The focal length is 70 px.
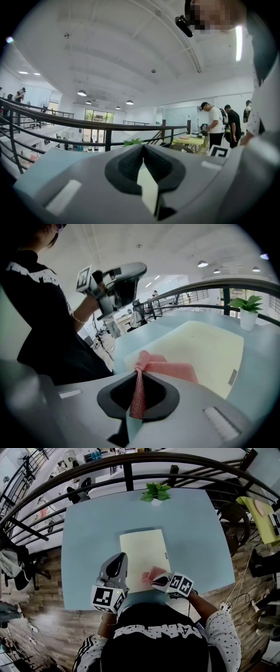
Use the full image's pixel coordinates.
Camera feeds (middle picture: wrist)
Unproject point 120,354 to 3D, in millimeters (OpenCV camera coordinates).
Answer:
(-107, 92, 367)

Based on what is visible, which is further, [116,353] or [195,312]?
[195,312]

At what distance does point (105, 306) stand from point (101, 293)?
3.1 cm

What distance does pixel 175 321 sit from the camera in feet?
1.559

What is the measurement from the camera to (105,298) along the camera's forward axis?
13.7cm

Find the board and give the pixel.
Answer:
(205, 351)

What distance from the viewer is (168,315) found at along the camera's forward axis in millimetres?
685

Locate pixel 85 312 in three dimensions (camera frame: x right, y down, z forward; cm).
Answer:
(-16.2, -7.9, 16.3)

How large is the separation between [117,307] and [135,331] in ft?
1.429

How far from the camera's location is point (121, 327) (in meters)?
2.127

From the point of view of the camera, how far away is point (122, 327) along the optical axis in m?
2.133

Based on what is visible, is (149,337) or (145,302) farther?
(145,302)

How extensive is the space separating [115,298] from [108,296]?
0.021m

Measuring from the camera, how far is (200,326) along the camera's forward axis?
0.192 meters

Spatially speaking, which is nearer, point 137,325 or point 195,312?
point 195,312

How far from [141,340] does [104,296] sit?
1.067ft

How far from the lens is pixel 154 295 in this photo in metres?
3.921

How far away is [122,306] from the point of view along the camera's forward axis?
18.2cm

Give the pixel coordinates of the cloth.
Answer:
(164, 368)
